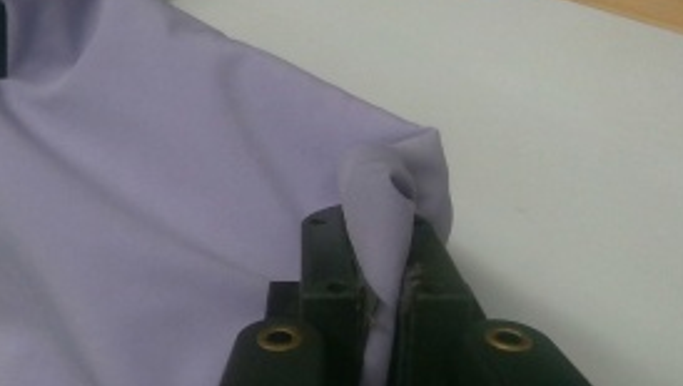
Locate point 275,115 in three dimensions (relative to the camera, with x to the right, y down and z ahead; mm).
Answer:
(-15, -17, 119)

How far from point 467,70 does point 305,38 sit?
103mm

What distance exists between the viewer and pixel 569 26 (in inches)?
12.30

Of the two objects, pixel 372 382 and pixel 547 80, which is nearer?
pixel 372 382

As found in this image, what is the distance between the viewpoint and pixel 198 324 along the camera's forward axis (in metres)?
0.115

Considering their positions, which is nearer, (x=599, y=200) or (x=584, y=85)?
(x=599, y=200)

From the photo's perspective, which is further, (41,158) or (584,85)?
(584,85)

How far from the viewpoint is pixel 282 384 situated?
60 millimetres

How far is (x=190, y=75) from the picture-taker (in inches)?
4.95

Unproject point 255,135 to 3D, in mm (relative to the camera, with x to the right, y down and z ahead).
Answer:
(-19, -13, 120)

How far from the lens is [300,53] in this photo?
329 millimetres

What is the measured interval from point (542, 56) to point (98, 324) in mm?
260

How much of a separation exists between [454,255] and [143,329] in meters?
0.136

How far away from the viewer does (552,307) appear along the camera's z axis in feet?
0.659

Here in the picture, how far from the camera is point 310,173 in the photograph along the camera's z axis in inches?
4.47

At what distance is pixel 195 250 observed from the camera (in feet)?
0.393

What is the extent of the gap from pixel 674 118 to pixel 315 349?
0.821ft

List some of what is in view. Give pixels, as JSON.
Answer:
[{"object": "hem", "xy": [405, 195]}]
